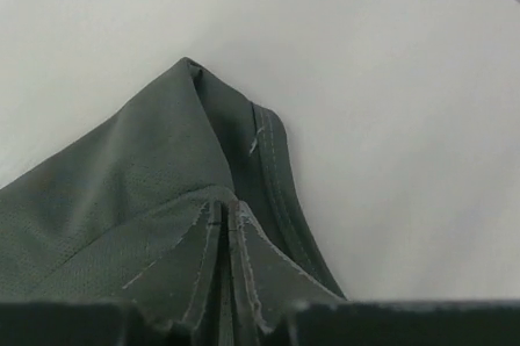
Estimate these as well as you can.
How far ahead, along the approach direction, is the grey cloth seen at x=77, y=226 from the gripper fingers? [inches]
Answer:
0.8 inches
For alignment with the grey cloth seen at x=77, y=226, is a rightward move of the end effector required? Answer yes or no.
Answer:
no
